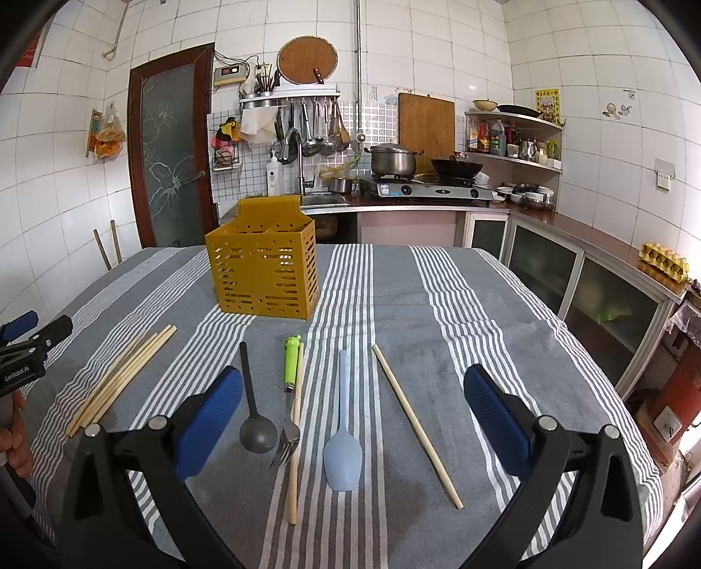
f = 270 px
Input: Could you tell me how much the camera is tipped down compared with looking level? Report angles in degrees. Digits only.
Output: 27
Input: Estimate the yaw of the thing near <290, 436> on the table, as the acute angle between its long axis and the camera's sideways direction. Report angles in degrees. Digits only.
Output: 86
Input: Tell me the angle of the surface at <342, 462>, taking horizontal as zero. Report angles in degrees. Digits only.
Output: 7
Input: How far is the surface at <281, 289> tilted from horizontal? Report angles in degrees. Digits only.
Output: 89
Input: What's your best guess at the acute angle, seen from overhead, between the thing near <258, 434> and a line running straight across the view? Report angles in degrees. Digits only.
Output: 62
